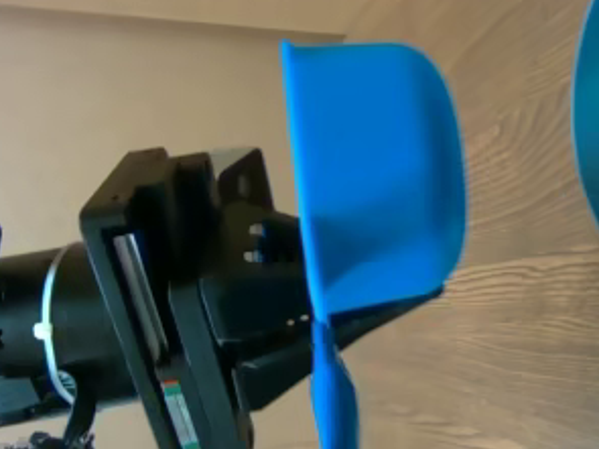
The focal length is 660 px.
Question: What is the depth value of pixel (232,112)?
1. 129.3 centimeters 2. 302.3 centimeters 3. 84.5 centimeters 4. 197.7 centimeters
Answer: 3. 84.5 centimeters

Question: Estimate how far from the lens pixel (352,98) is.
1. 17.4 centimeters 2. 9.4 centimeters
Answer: 1. 17.4 centimeters

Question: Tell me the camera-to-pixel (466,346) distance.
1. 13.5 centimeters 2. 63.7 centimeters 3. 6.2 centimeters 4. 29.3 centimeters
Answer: 2. 63.7 centimeters

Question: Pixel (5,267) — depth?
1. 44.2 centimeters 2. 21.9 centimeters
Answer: 2. 21.9 centimeters

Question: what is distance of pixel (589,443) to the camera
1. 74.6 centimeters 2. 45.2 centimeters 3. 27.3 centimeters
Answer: 2. 45.2 centimeters

